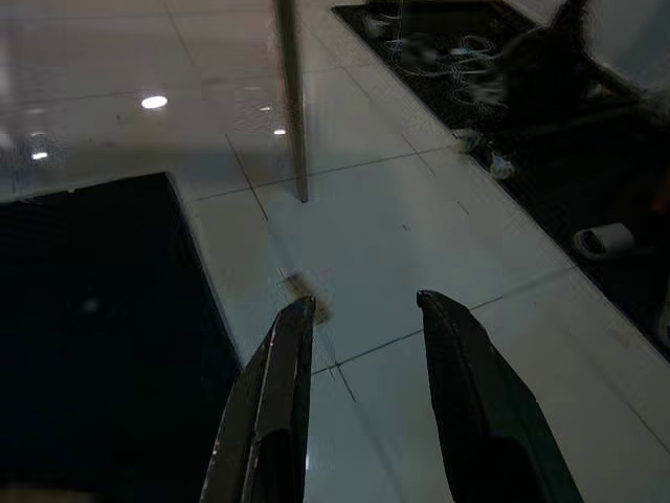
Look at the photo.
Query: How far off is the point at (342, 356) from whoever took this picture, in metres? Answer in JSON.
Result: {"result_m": 0.894}
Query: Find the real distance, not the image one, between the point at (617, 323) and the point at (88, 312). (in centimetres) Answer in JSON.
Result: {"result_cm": 121.2}
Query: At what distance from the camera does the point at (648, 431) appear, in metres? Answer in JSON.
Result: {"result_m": 0.885}
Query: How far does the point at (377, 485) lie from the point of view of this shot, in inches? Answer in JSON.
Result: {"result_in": 30.2}
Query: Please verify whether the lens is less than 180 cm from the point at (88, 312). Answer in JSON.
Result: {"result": true}
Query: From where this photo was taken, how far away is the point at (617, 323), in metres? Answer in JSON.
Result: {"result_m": 1.045}
